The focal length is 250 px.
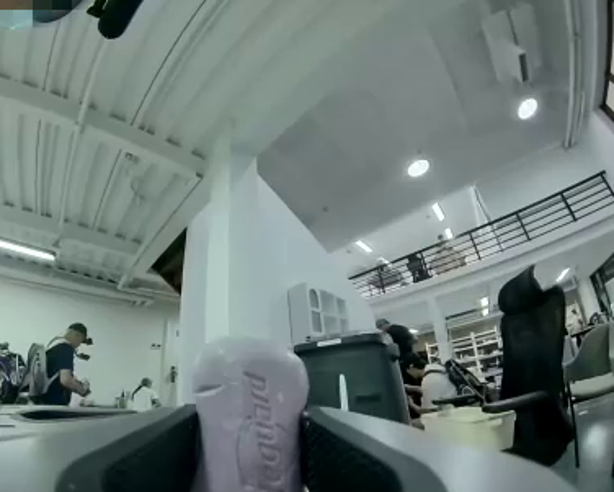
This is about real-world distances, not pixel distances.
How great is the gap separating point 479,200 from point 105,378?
332.43 inches

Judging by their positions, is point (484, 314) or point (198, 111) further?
point (484, 314)

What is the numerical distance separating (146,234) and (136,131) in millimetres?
1413

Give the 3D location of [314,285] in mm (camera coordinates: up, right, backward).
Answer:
(-513, 104, -3246)

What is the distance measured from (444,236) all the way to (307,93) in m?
5.884

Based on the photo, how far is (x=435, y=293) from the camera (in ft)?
18.029

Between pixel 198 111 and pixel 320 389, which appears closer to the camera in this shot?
pixel 320 389

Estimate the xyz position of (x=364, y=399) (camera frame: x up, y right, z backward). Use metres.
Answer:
(-0.704, 0.298, -1.027)

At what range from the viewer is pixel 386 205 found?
6.716 m

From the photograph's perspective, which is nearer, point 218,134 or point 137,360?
point 218,134

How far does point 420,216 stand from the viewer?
21.559 ft

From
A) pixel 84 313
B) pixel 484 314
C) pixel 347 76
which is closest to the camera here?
pixel 347 76

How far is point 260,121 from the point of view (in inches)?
59.14

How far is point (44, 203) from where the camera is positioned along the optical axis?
1760 mm

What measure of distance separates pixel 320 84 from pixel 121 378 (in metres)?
4.336

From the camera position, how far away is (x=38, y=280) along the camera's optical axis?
228.7 cm

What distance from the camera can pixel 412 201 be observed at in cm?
653.5

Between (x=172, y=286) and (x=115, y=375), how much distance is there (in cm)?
174.3

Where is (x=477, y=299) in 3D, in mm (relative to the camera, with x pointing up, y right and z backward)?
(-1112, 4010, -5270)

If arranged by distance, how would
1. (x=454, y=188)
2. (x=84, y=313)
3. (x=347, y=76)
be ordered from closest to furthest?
(x=347, y=76) < (x=84, y=313) < (x=454, y=188)

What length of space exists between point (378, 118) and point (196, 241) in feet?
14.717

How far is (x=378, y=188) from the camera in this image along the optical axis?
635.1 cm

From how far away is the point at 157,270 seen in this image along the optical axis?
2972 mm
